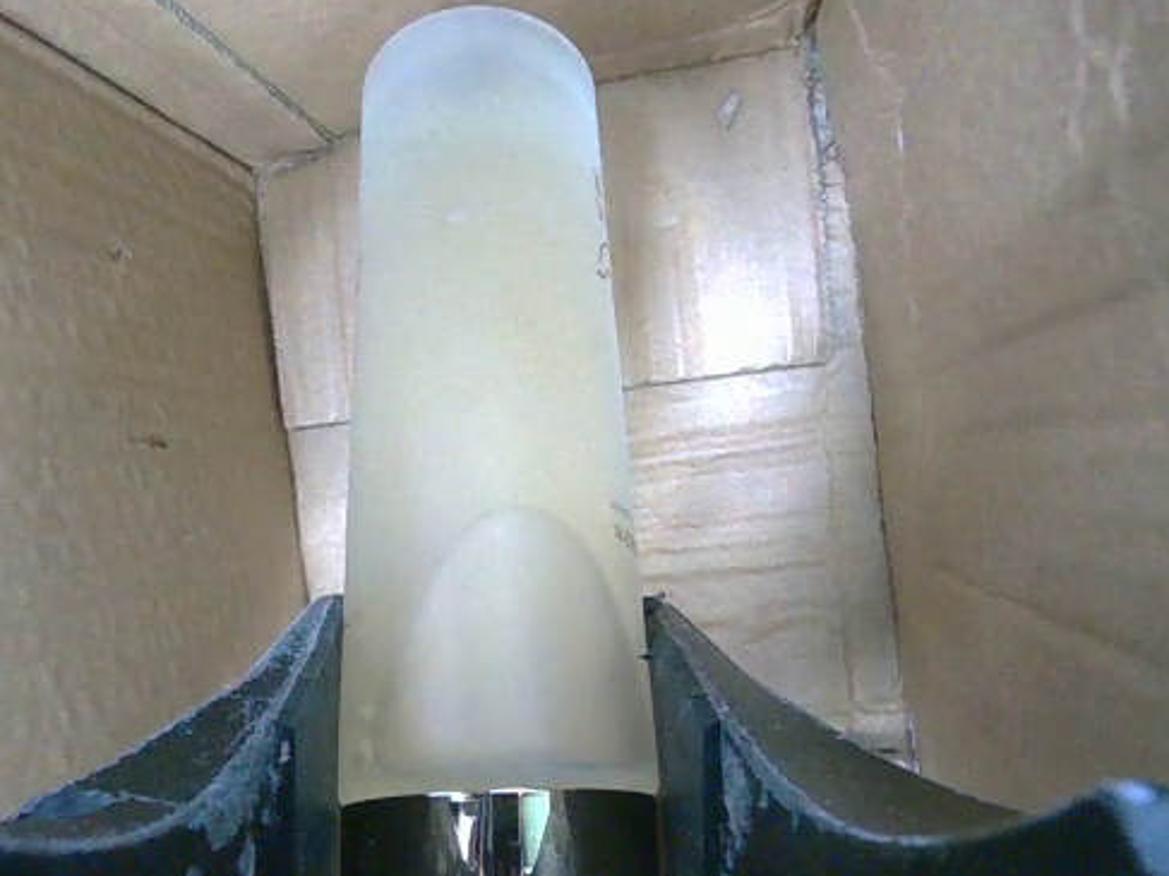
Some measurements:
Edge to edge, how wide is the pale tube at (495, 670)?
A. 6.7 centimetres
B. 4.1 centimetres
B
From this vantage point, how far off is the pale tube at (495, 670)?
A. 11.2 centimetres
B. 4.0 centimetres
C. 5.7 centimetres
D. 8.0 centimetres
A
